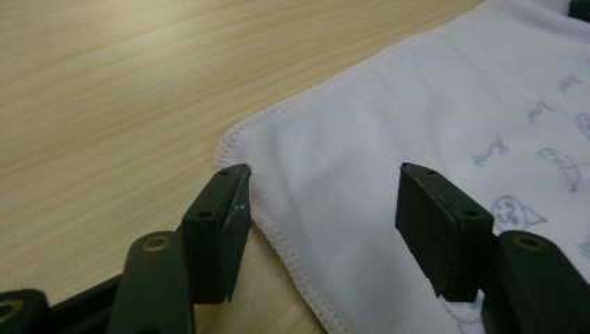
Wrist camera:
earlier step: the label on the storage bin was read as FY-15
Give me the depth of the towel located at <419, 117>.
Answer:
6.4 inches, roughly.
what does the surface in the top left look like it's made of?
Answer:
light wood or wood-look laminate
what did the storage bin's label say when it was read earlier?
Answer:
the storage bin's label said FY-15.
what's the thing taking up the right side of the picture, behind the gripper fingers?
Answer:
a white cloth or towel
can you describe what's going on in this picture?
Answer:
a pale cloth with stitched edges and little bluish drawings is lying on a light wood-look surface. two black gripper fingers come in from the bottom, with a corner of the cloth between them.
